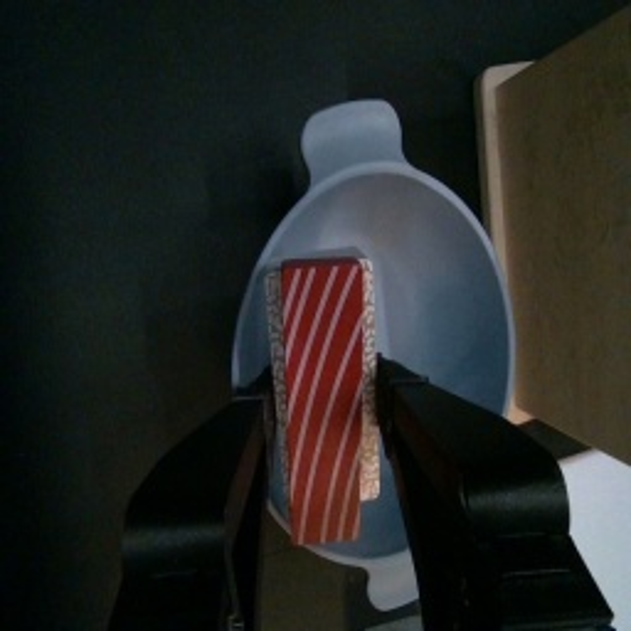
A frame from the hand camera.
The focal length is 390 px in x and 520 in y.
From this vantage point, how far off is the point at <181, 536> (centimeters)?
~7.0 cm
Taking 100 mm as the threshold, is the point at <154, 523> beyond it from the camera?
nope
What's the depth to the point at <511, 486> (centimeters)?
~7.3 cm
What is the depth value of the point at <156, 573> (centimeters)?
~7.0 cm
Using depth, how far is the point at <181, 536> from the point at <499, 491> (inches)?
~2.3 in
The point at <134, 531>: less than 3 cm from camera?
nope
